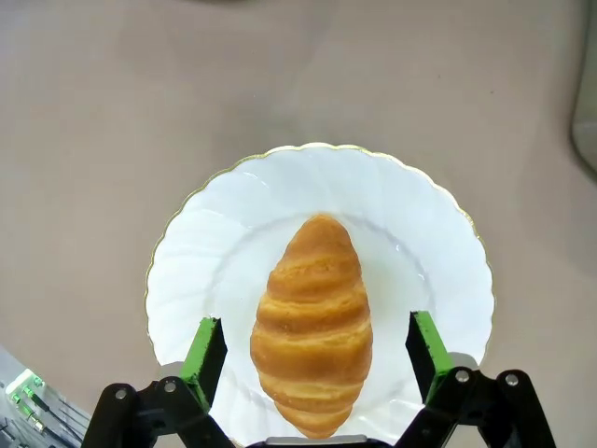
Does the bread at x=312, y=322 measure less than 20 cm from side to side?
Yes
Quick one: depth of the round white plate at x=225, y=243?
Around 19.3 cm.
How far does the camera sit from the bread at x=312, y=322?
I'd say 16.4 cm.
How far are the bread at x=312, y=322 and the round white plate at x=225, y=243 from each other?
Looks like 7.0 cm.
